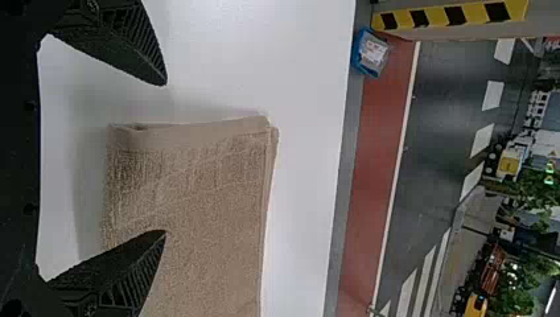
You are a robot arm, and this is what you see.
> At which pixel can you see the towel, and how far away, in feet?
<205, 190>, 0.9 feet
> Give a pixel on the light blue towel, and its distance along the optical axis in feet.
There isn't a light blue towel in this view.
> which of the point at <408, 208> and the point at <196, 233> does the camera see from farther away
the point at <408, 208>
